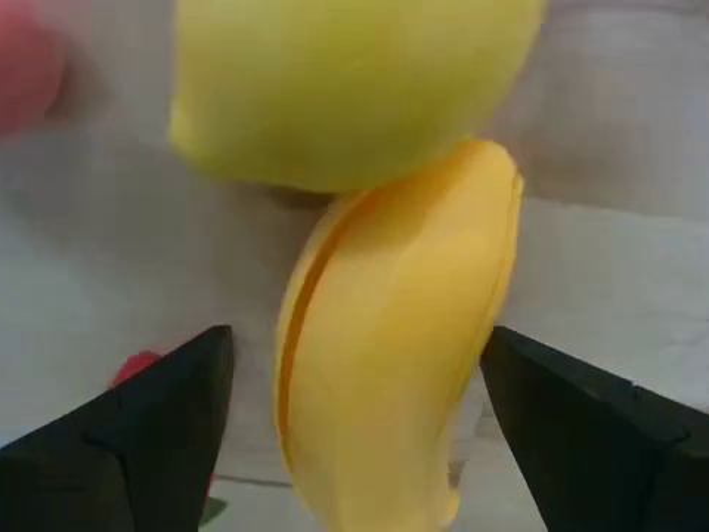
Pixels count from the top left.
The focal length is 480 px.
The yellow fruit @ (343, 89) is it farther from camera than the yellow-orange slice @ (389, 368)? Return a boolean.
false
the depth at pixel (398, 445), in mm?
approx. 85 millimetres
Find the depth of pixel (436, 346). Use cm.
approx. 7.9 centimetres
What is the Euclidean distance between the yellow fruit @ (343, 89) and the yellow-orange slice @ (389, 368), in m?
approx. 0.044 metres
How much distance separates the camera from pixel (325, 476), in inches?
approx. 3.4 inches
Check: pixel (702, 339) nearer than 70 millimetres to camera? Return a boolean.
false
